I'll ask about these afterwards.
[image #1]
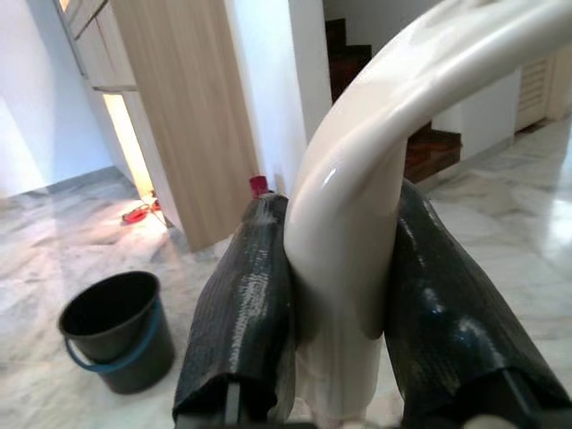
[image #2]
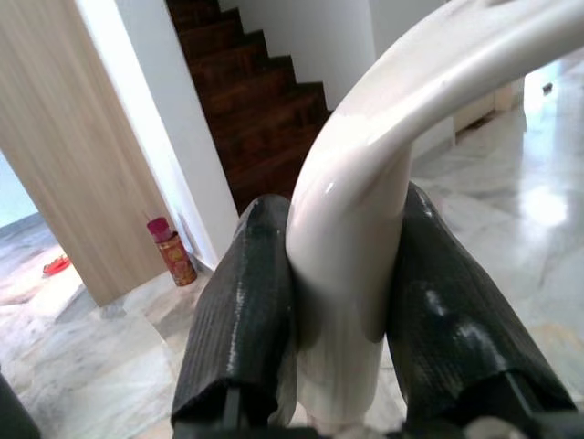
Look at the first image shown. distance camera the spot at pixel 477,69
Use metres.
0.065 metres.
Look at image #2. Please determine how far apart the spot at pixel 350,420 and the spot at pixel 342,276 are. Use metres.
0.053 metres.
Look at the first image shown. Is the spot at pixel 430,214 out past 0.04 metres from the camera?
Yes.
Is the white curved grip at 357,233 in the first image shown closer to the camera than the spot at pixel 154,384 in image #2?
Yes.
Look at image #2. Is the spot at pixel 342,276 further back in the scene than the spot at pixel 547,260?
No.
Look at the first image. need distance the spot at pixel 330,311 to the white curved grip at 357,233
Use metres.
0.019 metres.
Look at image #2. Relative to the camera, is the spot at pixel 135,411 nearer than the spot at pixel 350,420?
No.
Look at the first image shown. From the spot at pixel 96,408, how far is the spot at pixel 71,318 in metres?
0.255 metres.
